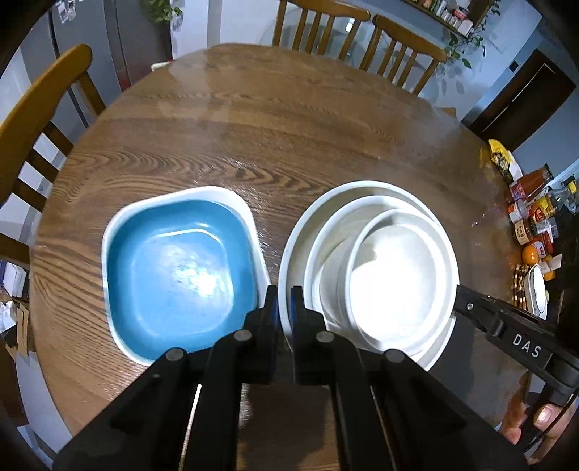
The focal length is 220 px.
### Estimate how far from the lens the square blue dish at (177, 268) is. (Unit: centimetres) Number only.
17.5

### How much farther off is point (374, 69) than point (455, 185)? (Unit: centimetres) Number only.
54.5

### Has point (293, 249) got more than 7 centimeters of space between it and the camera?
Yes.

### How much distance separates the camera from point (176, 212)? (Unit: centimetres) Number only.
17.9

